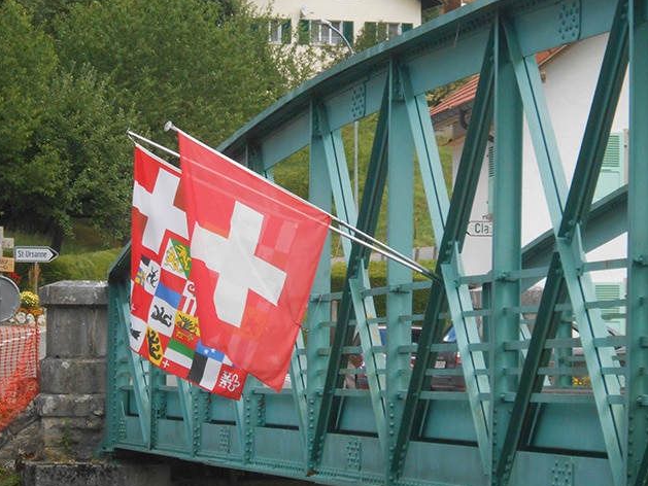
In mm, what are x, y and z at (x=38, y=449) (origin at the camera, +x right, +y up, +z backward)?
(-3368, -2438, -18450)

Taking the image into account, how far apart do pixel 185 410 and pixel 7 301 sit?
7393mm

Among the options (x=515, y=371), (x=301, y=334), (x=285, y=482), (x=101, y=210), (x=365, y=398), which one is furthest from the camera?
(x=101, y=210)

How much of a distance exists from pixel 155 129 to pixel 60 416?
37918 mm

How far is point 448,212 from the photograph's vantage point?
10.3 metres

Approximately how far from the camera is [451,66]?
10.5 meters

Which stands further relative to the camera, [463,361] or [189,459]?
[189,459]

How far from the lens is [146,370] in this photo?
1754 centimetres

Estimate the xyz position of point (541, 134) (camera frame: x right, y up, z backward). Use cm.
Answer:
(124, 62, -894)

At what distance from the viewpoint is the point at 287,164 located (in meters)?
58.0

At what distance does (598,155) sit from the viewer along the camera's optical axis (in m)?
8.47

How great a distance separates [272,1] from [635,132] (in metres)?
68.1

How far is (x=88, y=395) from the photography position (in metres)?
18.5

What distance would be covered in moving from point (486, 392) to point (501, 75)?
198cm

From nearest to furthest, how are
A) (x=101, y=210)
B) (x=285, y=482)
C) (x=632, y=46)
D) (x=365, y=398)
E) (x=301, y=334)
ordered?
(x=632, y=46) → (x=365, y=398) → (x=301, y=334) → (x=285, y=482) → (x=101, y=210)

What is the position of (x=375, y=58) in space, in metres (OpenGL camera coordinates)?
(0.37, 1.34, -11.37)

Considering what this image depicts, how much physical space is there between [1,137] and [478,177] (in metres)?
43.1

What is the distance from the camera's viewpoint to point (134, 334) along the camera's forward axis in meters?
13.0

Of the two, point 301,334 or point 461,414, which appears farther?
point 301,334

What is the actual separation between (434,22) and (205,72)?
47.4 metres

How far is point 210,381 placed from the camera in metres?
10.9

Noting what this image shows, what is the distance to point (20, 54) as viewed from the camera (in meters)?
53.5
